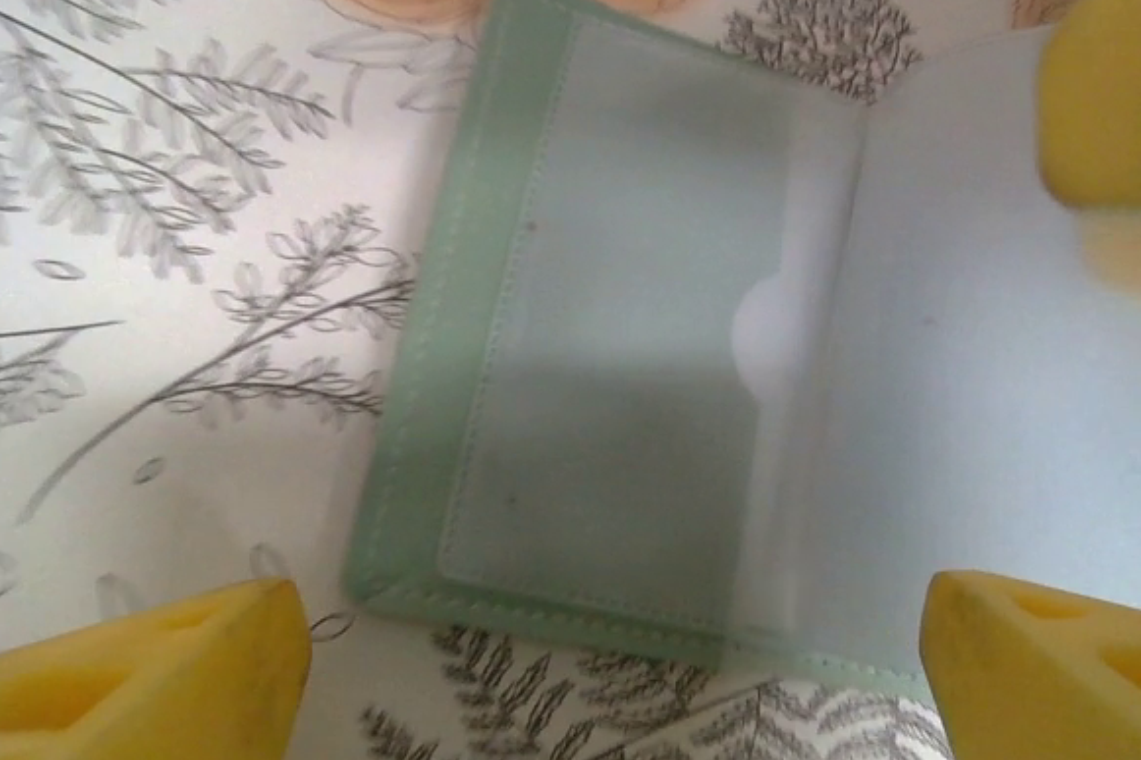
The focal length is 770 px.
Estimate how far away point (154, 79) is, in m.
0.125
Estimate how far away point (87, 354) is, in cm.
11.2
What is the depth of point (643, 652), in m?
0.117
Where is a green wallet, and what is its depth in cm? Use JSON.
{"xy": [733, 378], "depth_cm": 13.1}
